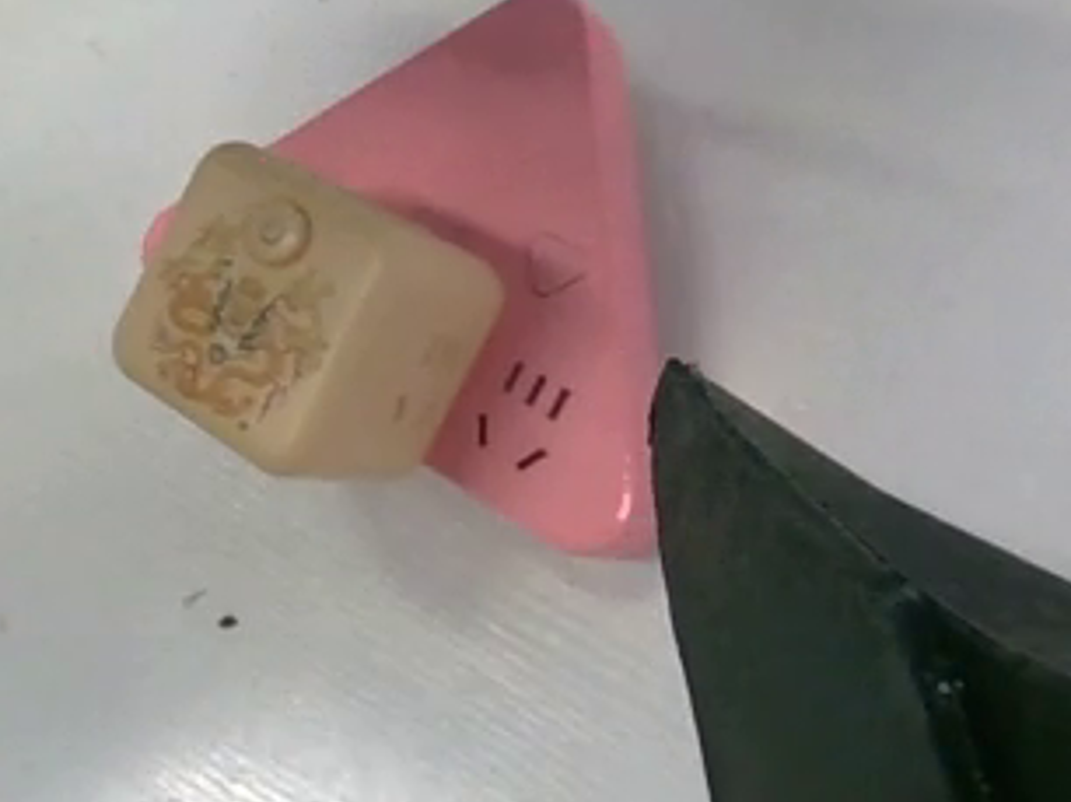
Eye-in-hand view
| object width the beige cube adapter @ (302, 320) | 7.3 cm |
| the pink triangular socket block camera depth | 33.1 cm |
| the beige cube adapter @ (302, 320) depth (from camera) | 27.4 cm |
